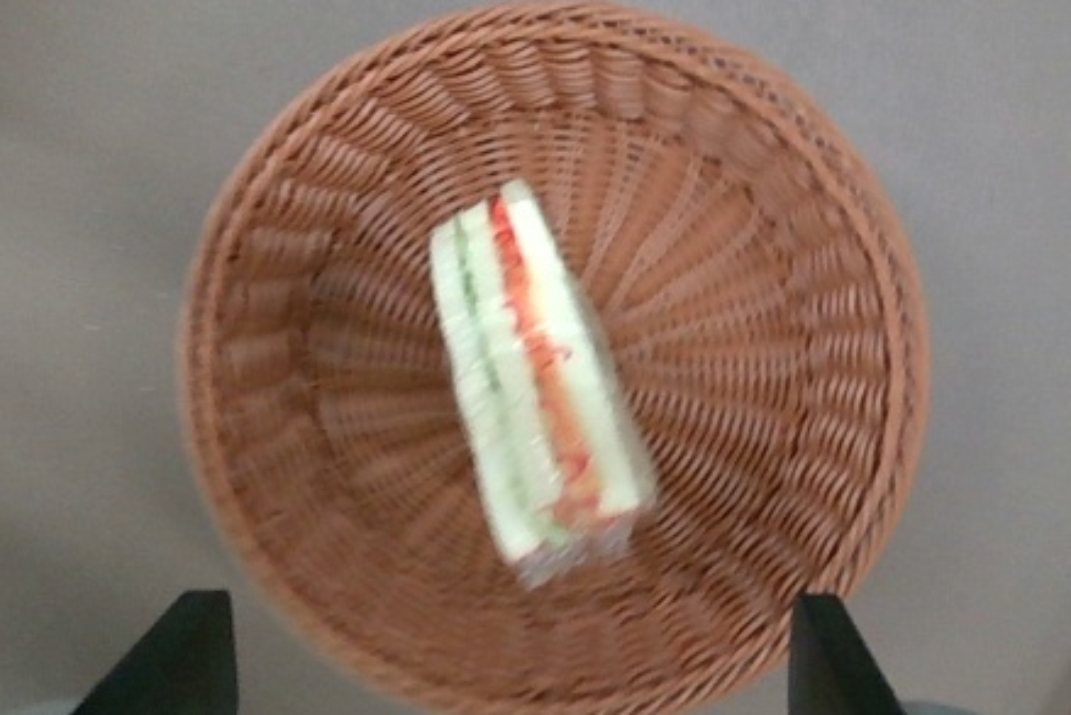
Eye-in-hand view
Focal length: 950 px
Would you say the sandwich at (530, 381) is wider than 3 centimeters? Yep
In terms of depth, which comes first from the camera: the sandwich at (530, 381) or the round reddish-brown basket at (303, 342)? The sandwich
